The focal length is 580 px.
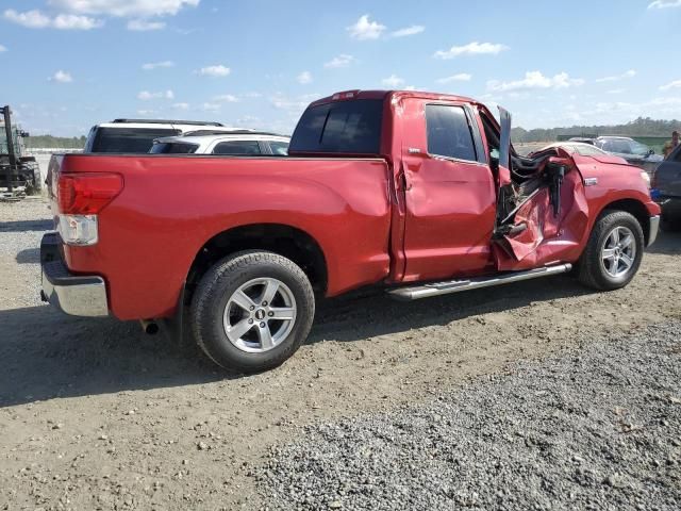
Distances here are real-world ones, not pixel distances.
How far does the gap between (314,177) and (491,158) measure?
1961mm

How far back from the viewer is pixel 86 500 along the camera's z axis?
2.63 m

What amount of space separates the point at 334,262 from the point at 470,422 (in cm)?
155

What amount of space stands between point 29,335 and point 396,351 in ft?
9.93

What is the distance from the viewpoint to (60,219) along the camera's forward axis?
11.6 ft

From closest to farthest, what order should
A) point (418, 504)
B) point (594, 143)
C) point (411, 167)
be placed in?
point (418, 504) → point (411, 167) → point (594, 143)

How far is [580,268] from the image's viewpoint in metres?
6.00

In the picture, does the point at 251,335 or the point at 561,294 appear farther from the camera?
the point at 561,294

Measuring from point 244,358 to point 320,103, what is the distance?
2785 mm

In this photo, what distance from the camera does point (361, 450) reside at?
3.01 m

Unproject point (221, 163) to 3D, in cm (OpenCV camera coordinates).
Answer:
(-77, -60, 374)

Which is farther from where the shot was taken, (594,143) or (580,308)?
(594,143)

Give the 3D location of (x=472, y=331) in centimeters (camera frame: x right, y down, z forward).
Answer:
(113, 65, 492)

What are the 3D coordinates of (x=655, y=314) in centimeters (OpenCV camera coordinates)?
(292, 55, 533)

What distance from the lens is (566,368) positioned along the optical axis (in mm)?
4074

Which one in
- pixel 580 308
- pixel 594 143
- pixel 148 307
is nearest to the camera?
pixel 148 307

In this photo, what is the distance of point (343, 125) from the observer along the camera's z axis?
5109mm

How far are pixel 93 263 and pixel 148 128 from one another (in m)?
8.22

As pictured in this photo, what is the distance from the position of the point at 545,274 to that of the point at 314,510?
369 centimetres

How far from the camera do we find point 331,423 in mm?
3346

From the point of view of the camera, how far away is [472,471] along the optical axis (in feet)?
9.23

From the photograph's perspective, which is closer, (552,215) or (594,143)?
(552,215)

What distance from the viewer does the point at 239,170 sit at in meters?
3.79
